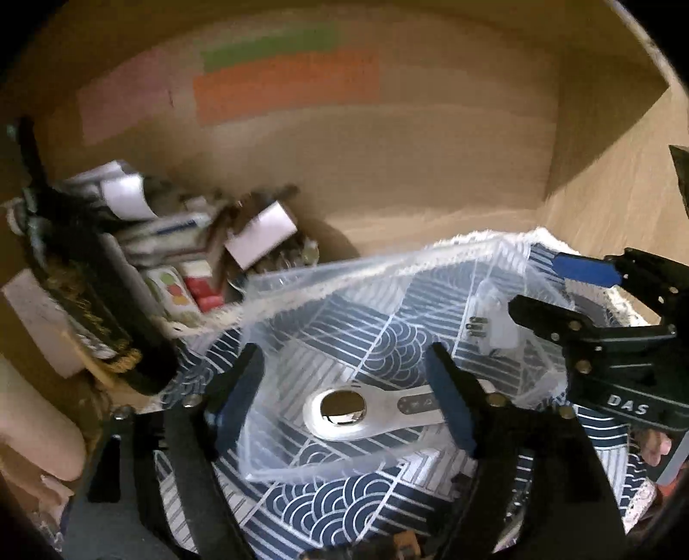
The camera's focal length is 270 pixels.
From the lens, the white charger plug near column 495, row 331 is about 0.203 m away.
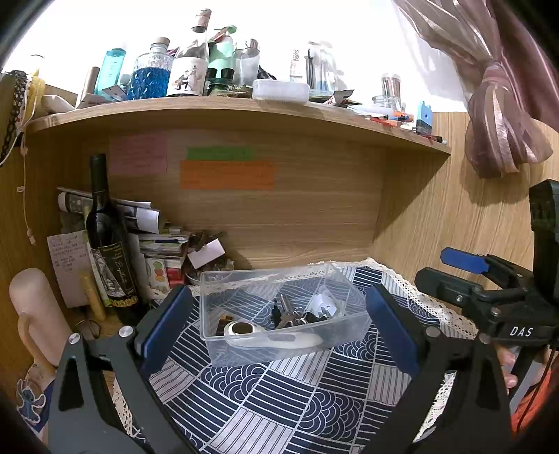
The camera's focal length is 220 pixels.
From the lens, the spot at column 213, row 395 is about 0.200 m away.
